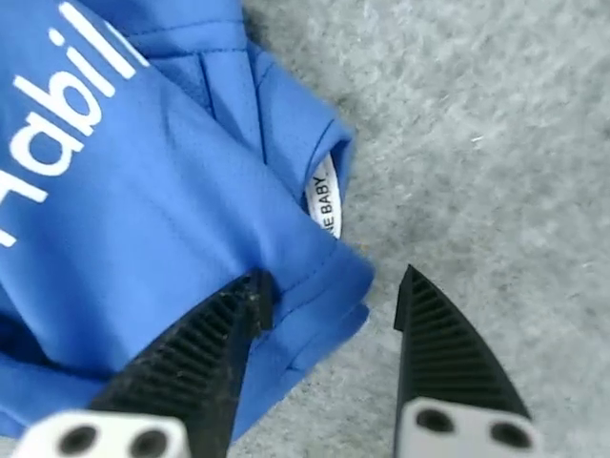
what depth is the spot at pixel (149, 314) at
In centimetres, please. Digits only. 14.1
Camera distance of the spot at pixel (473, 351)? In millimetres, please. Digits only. 94
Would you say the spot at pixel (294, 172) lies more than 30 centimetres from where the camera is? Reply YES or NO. NO
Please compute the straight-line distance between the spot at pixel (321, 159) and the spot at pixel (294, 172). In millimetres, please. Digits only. 9
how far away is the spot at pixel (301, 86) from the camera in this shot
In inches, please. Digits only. 4.8
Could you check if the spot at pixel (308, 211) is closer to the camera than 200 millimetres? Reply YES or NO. YES
